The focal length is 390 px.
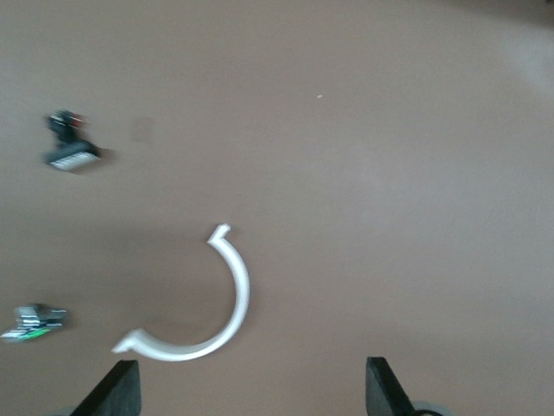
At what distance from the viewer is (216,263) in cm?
46.9

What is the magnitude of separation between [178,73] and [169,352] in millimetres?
333

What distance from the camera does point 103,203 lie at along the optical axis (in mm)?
457

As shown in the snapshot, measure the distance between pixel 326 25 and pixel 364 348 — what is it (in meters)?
0.405

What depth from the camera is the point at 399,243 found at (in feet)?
1.588

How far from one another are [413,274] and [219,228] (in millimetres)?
252

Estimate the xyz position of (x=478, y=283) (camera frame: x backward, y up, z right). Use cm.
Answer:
(-49.3, -9.8, 26.2)

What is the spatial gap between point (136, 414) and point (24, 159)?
413mm

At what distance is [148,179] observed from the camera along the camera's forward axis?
0.460 meters

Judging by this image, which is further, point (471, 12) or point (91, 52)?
point (471, 12)

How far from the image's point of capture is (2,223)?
449 mm

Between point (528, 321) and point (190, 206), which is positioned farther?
point (528, 321)

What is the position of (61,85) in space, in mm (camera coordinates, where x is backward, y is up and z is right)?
(-450, 142, -250)

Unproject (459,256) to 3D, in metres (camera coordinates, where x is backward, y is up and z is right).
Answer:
(-0.490, -0.063, 0.235)

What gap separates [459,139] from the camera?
0.486 meters

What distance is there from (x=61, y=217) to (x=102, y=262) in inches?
2.78

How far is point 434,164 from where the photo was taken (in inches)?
19.06

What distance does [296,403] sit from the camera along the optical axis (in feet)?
1.578

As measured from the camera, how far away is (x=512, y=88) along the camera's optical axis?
1.602ft

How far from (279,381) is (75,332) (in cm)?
25.8
